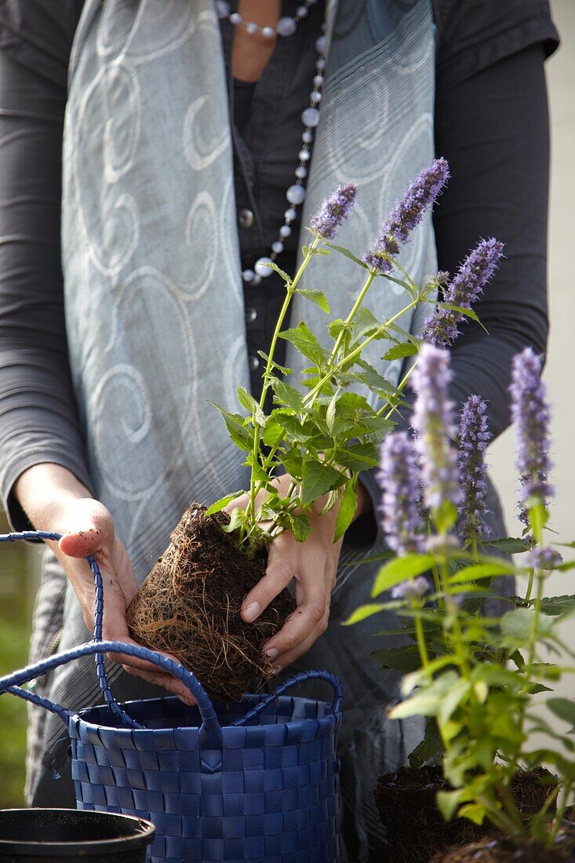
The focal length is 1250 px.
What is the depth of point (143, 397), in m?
1.144
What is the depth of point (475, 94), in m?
1.174
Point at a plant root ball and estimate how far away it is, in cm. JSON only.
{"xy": [206, 606], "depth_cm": 88.5}
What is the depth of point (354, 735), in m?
1.072
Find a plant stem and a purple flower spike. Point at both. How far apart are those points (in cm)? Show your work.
Plant stem: pixel (269, 369), depth ≈ 84.5 cm
Purple flower spike: pixel (530, 427), depth ≈ 65.5 cm
Offset across the image ≈ 14.4 cm
Depth offset = 84.5 - 65.5 = 19.0 cm
Total distance = sqrt(offset across the image^2 + depth offset^2) = sqrt(14.4^2 + 19.0^2) = 23.8 cm
